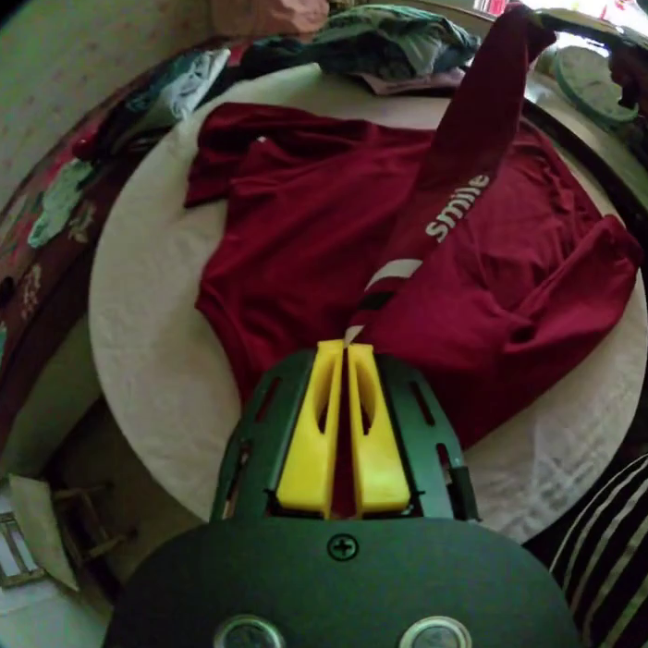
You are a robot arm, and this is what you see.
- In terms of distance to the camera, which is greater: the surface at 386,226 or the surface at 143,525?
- Of the surface at 386,226 and the surface at 143,525, the one sitting further away is the surface at 143,525.
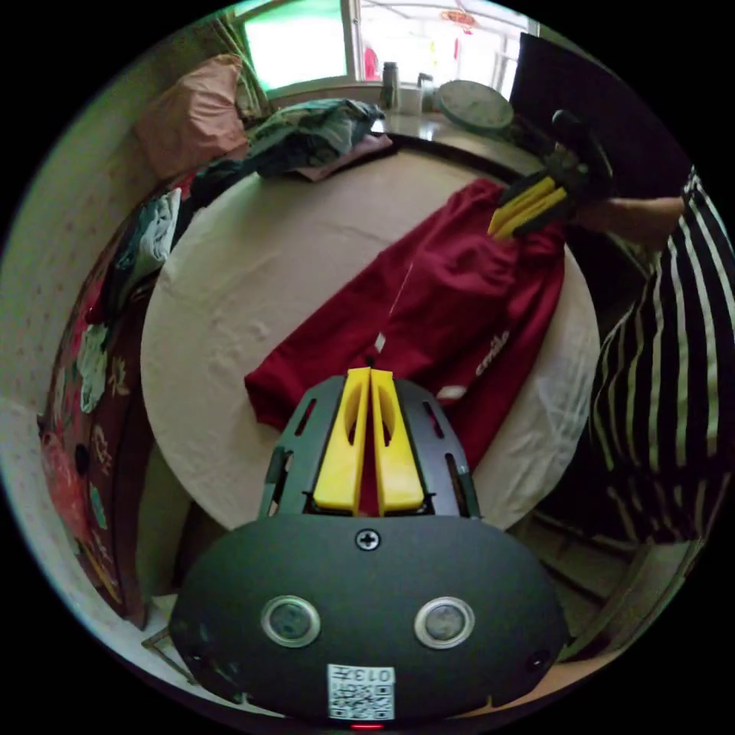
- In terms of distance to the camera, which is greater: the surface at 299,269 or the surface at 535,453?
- Of the surface at 299,269 and the surface at 535,453, the one sitting further away is the surface at 299,269.
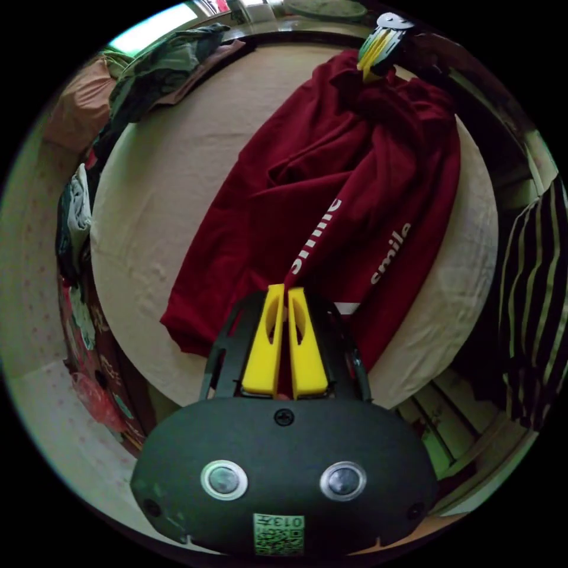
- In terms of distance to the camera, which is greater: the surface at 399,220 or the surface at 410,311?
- Of the surface at 399,220 and the surface at 410,311, the one sitting further away is the surface at 410,311.
